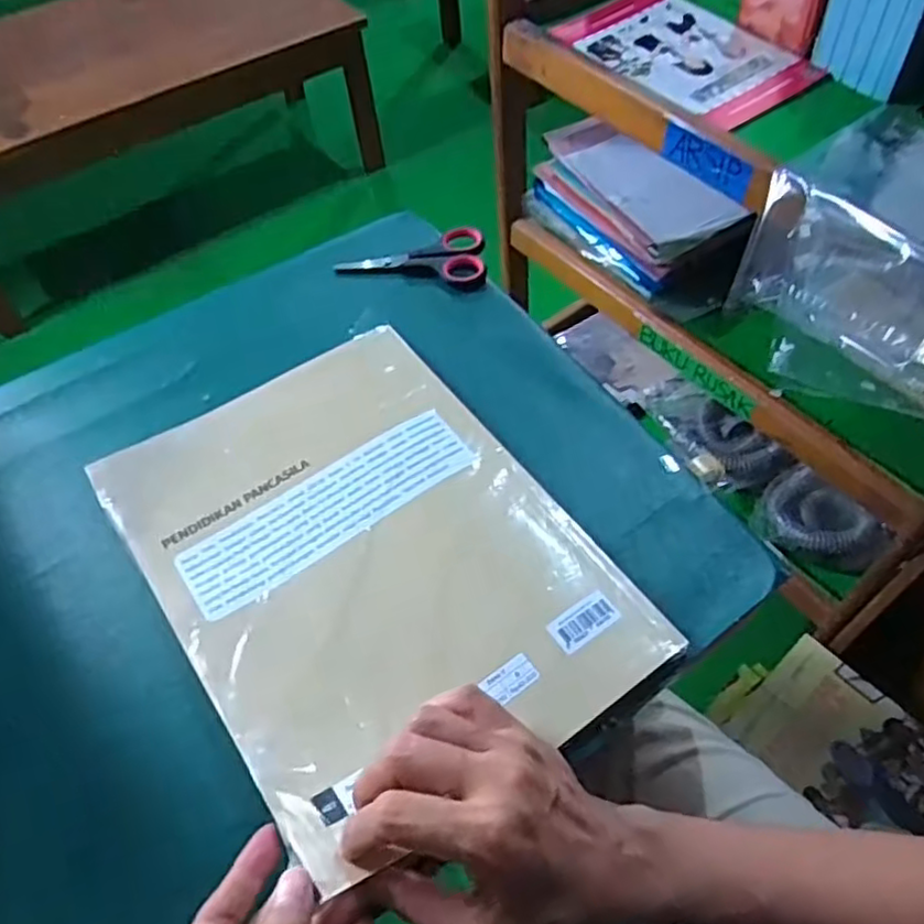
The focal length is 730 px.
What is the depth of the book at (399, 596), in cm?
40.0
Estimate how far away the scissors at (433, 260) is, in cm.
54.3
